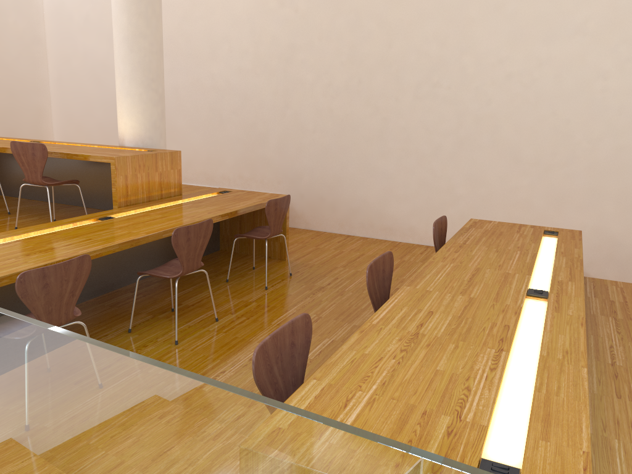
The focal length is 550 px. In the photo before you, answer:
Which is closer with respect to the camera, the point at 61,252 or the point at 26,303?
the point at 26,303

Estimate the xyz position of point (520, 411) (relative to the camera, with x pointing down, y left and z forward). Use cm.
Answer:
(49, -57, 152)

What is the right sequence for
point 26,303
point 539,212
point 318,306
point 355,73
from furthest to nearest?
point 355,73 > point 539,212 > point 318,306 > point 26,303

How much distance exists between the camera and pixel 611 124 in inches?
191

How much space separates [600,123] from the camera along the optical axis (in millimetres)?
4876

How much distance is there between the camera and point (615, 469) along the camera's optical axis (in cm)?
175

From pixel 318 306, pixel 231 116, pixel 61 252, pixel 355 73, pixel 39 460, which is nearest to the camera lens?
pixel 39 460

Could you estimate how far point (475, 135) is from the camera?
5342 mm

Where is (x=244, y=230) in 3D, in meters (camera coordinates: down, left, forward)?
(-0.06, 0.68, 5.15)

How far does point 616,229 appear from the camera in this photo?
498 centimetres

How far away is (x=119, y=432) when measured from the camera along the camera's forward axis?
1442 mm

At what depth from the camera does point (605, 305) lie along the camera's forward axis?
3.26 meters

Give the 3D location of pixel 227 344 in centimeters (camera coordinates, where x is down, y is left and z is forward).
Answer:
(64, 52, 324)

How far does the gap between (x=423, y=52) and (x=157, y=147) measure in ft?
8.95

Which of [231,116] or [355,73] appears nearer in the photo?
[355,73]

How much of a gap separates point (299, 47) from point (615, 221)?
3.61 meters

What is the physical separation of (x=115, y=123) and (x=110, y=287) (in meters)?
3.86

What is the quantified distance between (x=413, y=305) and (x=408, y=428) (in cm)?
91

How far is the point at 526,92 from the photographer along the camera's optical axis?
16.7 feet

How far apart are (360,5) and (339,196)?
1.99 metres

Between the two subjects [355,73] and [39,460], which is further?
[355,73]

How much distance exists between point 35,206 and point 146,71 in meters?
1.71

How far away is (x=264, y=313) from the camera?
3.75m
